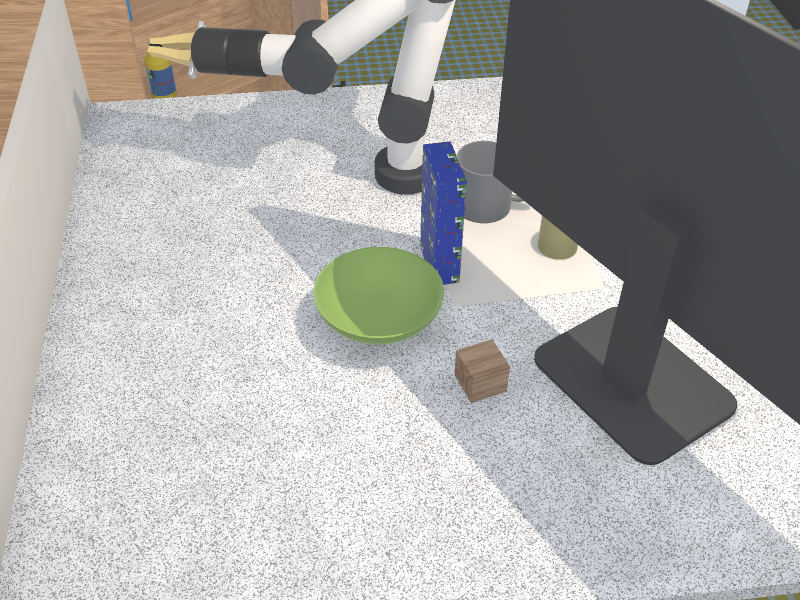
Input: depth from camera for the bowl at pixel (x=378, y=295)
Answer in m.
Output: 1.31 m
Input: Would you say the cube at pixel (x=481, y=370) or the mug at pixel (x=481, y=188) is farther from the camera?
Output: the mug
Input: Give the 3D distance separating the bowl at pixel (x=378, y=295) and the mug at pixel (x=481, y=188). Answer in m.
Output: 0.23 m
Input: What's the 3D distance the cube at pixel (x=481, y=370) to the monitor at pixel (x=662, y=202) (m)?
Output: 0.30 m
Input: Work out how much farther the point at (x=671, y=346) lies from the camera than the point at (x=727, y=113) does. Answer in m.
Output: 0.34 m
Input: Which of the two, the monitor at pixel (x=662, y=202) or the point at (x=457, y=53), is further from the camera?
Output: the point at (x=457, y=53)
Input: The point at (x=745, y=3) — depth (m)?
Output: 2.95 m
